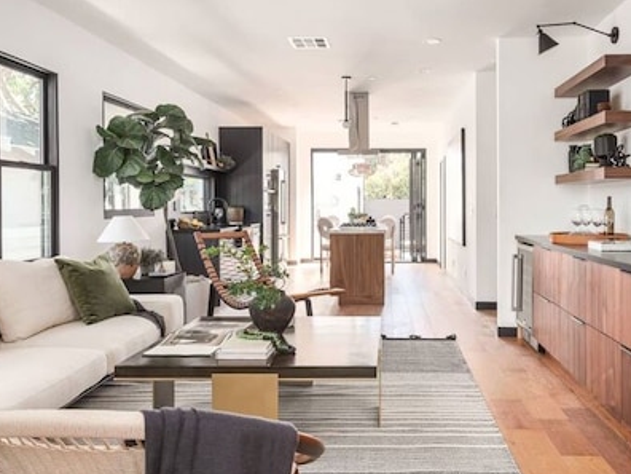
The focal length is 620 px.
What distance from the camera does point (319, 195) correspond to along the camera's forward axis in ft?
41.7

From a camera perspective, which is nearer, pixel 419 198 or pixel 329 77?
pixel 329 77

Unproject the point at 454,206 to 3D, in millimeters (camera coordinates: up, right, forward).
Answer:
(453, 2087, 9169)

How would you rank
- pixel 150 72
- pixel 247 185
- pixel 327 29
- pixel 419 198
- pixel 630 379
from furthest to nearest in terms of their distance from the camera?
pixel 419 198 > pixel 247 185 > pixel 150 72 > pixel 327 29 > pixel 630 379

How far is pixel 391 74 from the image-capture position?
6907 millimetres

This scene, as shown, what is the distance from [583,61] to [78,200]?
4.43 m

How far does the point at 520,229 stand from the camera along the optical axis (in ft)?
17.7

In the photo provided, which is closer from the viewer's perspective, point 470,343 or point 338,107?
point 470,343

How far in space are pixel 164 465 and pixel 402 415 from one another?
7.77 ft

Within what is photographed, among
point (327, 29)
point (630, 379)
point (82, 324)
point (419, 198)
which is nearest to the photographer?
point (630, 379)

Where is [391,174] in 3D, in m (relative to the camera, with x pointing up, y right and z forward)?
(1.27, 1.55, 12.63)

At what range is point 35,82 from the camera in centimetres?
480

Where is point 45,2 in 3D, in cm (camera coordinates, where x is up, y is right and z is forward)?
(166, -190, 458)

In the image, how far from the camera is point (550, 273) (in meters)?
4.27

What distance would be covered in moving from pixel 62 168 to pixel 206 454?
4.27 m

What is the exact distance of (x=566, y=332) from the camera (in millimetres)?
3928

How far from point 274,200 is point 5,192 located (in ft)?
19.6

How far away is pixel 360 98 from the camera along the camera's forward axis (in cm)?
807

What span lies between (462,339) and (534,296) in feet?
3.01

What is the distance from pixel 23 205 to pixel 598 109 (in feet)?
13.9

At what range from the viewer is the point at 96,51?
552 cm

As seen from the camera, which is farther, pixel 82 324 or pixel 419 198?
pixel 419 198

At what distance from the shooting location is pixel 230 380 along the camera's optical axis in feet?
9.49
